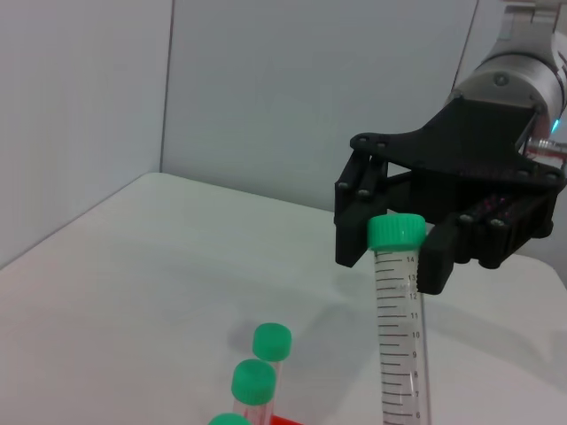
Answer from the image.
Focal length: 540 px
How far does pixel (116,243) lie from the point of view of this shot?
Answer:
58.3 cm
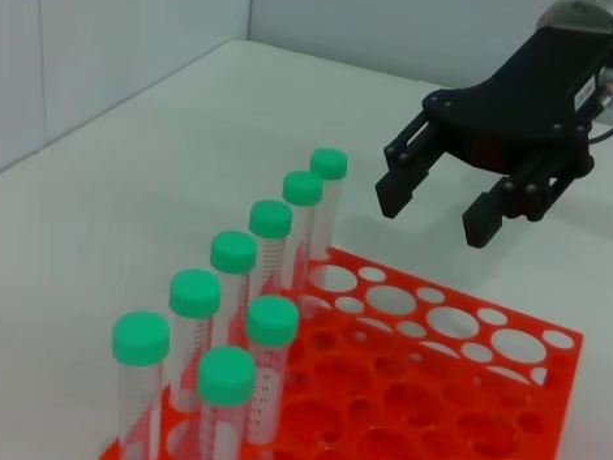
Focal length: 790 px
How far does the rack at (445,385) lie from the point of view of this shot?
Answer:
38.9 cm
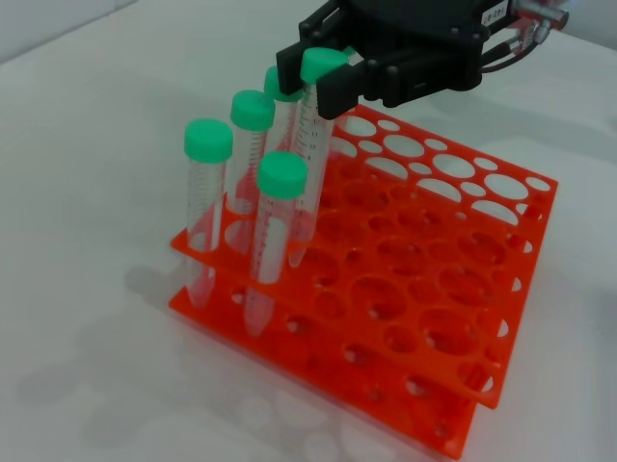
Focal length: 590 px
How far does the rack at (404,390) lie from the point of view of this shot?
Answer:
30.2 cm
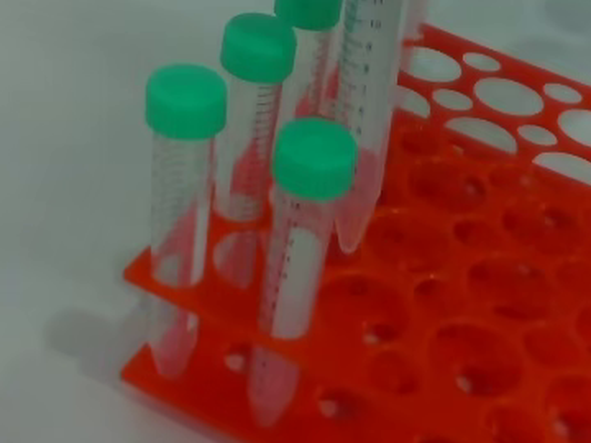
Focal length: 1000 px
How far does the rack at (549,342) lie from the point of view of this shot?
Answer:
29.8 cm
